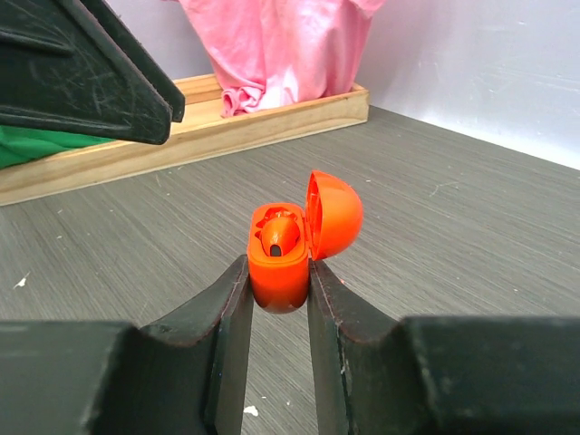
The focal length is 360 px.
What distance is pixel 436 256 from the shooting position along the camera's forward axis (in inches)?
14.32

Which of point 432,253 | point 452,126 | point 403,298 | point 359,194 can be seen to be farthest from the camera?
point 452,126

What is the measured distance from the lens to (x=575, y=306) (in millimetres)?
309

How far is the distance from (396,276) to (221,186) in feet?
0.848

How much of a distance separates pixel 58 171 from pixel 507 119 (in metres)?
0.648

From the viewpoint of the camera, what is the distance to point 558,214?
0.404m

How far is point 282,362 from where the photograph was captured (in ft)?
0.928

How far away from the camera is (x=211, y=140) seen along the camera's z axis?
0.526m

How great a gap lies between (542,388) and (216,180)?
0.483 meters

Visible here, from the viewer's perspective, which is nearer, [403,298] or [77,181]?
[403,298]

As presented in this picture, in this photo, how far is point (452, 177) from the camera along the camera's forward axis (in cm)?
47.1

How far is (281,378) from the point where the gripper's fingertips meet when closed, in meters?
0.161

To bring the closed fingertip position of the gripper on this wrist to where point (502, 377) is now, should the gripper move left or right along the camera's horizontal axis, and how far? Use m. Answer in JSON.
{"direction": "right", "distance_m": 0.021}

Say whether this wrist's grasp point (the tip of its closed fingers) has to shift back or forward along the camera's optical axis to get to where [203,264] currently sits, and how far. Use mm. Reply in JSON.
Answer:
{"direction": "forward", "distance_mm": 221}

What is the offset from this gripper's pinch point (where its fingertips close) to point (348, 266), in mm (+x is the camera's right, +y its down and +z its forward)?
(66, 28, 209)

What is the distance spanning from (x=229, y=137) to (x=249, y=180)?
9.0 centimetres

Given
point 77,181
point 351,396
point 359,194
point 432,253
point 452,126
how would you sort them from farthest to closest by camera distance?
point 452,126
point 77,181
point 359,194
point 432,253
point 351,396

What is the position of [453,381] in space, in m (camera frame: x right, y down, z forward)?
(0.015, 0.014, 0.031)

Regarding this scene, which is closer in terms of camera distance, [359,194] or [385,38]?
[359,194]

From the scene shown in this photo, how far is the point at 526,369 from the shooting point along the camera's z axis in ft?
0.102

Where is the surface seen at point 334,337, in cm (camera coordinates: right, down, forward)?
(1.0, 2.3, 7.0)

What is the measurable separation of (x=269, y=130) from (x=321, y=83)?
0.370 ft

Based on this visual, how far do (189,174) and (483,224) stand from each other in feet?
1.256

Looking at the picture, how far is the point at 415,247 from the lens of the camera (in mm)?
375

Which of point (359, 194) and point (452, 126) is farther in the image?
point (452, 126)

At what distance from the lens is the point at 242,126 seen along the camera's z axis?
20.88 inches

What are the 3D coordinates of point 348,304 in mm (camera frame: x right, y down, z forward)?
(16, 21, 93)
